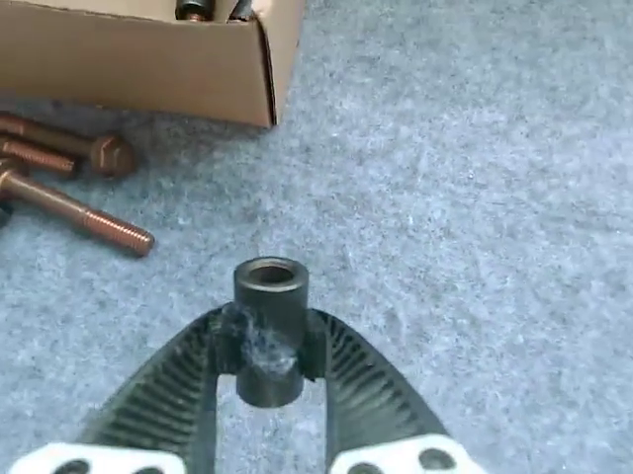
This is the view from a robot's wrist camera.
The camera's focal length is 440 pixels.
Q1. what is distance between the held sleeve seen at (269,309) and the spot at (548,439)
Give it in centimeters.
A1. 12 centimeters

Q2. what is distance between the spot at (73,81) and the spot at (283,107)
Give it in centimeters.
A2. 8 centimeters

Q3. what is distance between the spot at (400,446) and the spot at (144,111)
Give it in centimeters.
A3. 17 centimeters

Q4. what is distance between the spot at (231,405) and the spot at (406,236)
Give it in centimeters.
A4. 9 centimeters

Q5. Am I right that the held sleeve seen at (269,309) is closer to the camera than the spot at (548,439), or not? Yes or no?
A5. Yes

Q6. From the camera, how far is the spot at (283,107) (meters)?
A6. 0.21 meters

